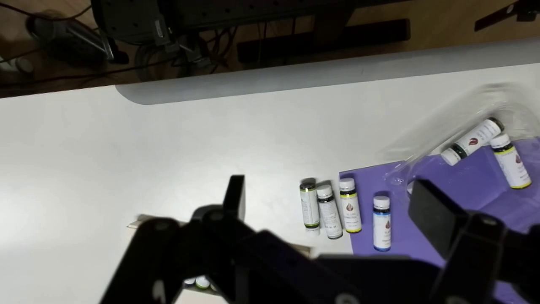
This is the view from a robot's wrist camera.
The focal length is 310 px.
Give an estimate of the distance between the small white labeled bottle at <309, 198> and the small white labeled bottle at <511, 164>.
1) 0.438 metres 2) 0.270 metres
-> 2)
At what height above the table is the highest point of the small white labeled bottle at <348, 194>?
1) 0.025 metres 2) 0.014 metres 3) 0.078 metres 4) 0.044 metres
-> 1)
